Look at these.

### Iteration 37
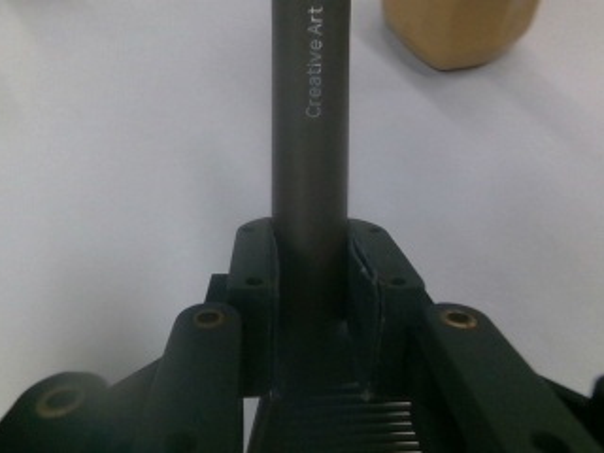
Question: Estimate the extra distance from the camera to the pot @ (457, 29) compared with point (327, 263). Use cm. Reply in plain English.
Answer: The difference in camera distance, the pot @ (457, 29) minus point (327, 263), is 12.9 cm.


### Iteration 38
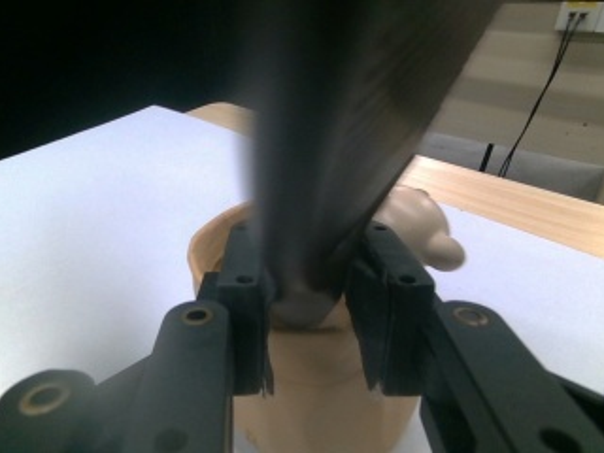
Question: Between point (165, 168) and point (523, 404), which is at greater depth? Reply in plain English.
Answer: From the camera's viewpoint, the farther of point (165, 168) and point (523, 404) is point (165, 168).

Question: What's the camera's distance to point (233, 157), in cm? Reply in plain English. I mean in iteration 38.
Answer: Point (233, 157) is at a depth of 37.6 cm.

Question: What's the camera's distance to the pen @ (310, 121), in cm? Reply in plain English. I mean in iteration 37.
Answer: From the look of it, the pen @ (310, 121) is 7.9 cm from the camera.


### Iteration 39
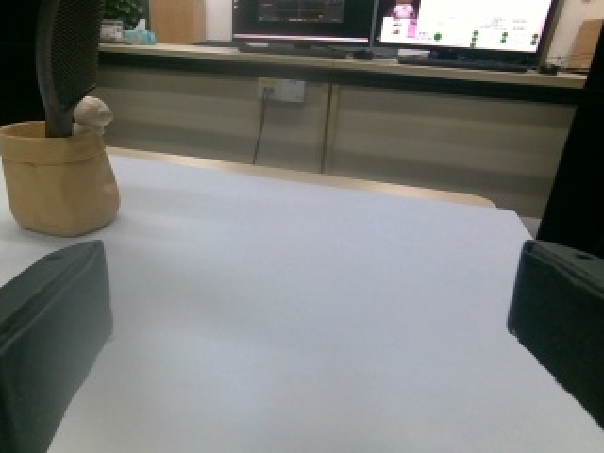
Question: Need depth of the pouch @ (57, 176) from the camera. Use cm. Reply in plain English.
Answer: The camera sees the pouch @ (57, 176) at a depth of 28.8 cm.

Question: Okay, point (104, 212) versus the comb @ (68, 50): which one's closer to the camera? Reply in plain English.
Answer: Comparing point (104, 212) with the comb @ (68, 50), the nearer to the camera is the comb @ (68, 50).

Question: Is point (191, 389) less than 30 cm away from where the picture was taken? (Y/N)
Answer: Y

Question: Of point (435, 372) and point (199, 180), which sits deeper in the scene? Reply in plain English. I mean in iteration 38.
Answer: Of the pair point (435, 372) and point (199, 180), the one farther out is point (199, 180).

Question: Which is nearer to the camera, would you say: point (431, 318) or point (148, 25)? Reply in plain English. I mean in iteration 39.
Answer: For point (431, 318) versus point (148, 25), closer to the camera is point (431, 318).

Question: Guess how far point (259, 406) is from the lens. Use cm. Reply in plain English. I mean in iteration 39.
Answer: The camera is separated from point (259, 406) by 18.5 cm.

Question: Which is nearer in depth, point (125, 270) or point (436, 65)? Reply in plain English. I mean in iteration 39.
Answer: Of point (125, 270) and point (436, 65), the one in front from the camera's view is point (125, 270).

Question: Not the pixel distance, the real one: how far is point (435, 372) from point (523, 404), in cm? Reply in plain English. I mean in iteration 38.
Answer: The direct distance between point (435, 372) and point (523, 404) works out to 1.7 cm.

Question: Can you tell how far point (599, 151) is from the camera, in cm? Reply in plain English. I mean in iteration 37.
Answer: From the lens, point (599, 151) is about 22.1 cm away.

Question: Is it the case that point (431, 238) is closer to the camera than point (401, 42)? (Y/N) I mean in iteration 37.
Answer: Y

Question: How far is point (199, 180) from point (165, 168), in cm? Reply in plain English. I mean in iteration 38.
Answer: Point (199, 180) and point (165, 168) sit about 4.4 cm from each other.

